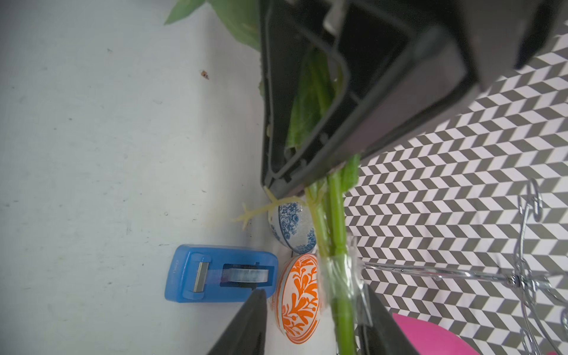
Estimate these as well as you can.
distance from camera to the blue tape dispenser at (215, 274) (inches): 8.5
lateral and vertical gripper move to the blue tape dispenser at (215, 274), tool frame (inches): left by 3.6 and down by 3.6
